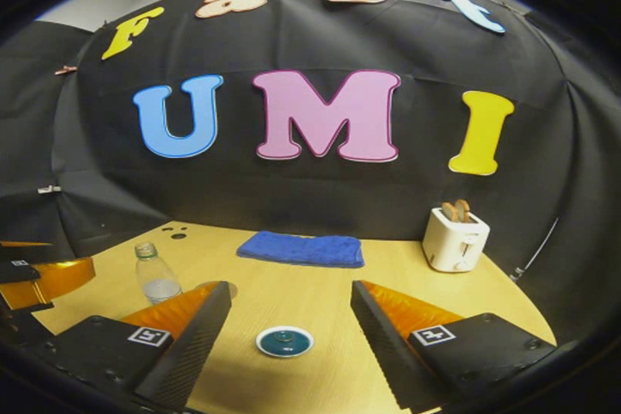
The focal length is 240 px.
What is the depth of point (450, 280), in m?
0.50
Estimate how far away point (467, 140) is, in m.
0.56
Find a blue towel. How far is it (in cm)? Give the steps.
Location: (322, 250)
Edge pixels: (242, 245), (361, 253)
Apparent span = √((361 - 242)² + (253 - 245)²) = 119 px
Real span ≈ 34.7 cm
Depth = focal length · real span / apparent span = 240 · 34.7 / 119 = 70.0 cm
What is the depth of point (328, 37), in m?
0.55
